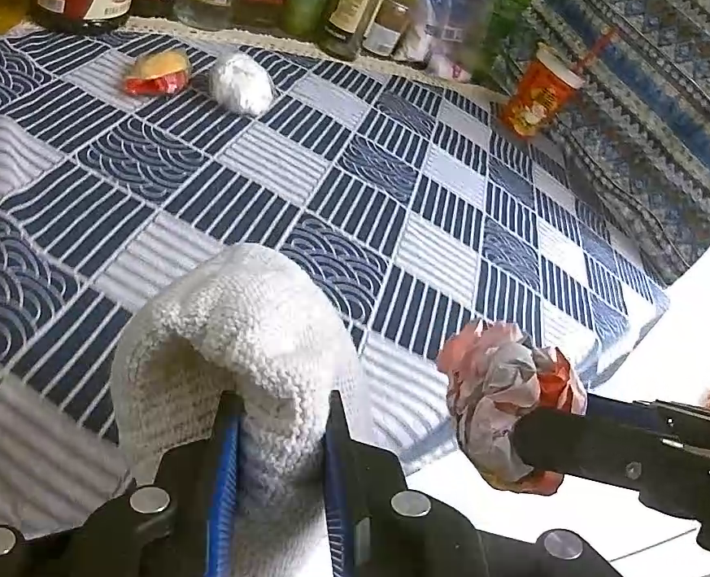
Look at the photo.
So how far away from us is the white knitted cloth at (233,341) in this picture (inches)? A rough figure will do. 4 inches
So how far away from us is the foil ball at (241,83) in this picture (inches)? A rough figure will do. 15 inches
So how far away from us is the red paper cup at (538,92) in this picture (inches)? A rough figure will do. 25 inches
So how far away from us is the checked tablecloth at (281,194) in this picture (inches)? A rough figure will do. 14 inches
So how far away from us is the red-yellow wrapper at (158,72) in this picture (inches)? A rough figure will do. 14 inches
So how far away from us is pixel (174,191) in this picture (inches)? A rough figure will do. 12 inches
